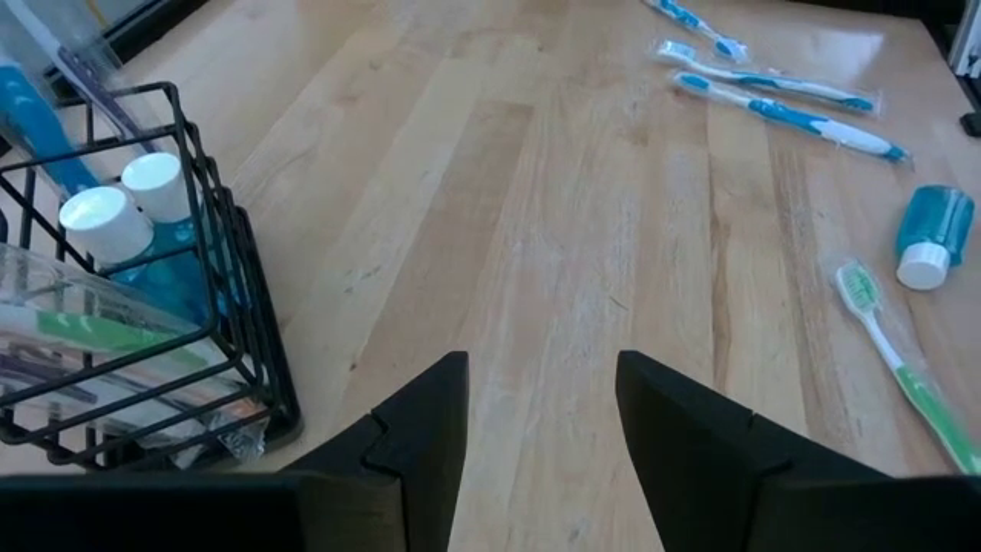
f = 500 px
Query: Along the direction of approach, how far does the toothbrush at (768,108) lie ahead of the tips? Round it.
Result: 0.34 m
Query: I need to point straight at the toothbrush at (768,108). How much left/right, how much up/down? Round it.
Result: 0.22 m right, 0.05 m up
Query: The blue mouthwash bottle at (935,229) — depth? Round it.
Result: 0.31 m
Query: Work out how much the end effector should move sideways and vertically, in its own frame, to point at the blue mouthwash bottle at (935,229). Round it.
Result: 0.27 m right, 0.02 m down
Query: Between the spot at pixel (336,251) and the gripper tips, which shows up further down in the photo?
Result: the gripper tips
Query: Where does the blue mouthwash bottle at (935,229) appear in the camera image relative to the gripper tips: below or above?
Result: above
